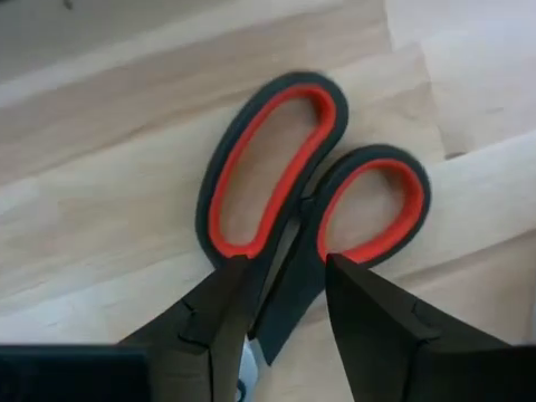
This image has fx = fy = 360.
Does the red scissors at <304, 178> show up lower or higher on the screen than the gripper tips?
Higher.

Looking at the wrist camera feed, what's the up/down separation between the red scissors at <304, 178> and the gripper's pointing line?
Up 2.1 centimetres.

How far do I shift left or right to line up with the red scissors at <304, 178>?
Right 0.6 centimetres.

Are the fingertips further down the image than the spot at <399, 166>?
Yes.

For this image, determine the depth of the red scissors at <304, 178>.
12.5 centimetres.

